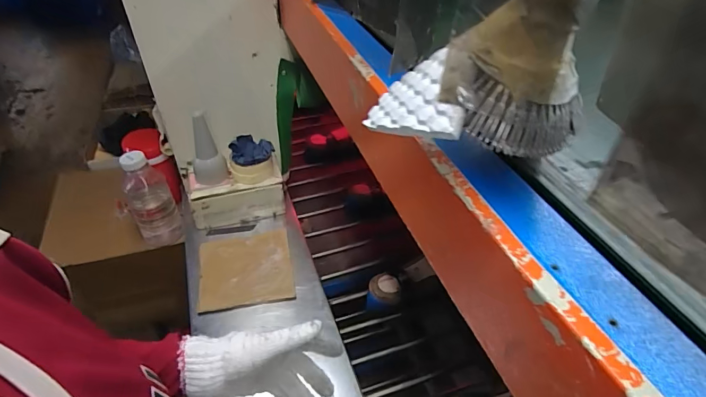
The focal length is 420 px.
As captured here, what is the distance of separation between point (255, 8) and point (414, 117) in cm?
61.5

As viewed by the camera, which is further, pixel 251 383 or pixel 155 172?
pixel 155 172

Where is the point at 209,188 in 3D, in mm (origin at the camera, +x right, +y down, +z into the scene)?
(-300, -22, 868)

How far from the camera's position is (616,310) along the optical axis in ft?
0.668

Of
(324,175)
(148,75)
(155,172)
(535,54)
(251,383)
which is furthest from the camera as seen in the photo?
(324,175)

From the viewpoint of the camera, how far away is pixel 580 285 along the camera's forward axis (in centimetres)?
21.6

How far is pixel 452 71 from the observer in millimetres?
230

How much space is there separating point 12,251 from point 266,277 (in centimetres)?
55.5

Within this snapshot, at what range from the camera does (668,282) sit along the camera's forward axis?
0.219 m

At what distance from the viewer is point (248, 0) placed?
72.5 cm

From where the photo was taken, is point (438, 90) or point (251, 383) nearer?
point (438, 90)

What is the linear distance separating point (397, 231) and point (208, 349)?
0.612 metres

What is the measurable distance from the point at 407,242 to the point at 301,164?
0.429 metres

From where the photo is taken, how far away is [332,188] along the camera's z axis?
3.559 ft

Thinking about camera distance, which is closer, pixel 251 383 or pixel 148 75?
pixel 251 383

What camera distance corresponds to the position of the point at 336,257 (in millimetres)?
1042

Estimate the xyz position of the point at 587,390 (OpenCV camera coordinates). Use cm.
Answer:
(11.2, 9.1, 19.8)

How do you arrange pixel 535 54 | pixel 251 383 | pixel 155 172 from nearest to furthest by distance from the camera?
pixel 535 54
pixel 251 383
pixel 155 172

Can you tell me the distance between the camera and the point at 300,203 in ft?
3.464

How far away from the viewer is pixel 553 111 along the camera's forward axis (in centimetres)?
22.9

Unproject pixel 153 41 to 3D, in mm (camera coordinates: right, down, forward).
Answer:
(-354, -279, 735)

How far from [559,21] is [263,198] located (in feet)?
2.508

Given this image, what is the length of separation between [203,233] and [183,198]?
0.550 ft
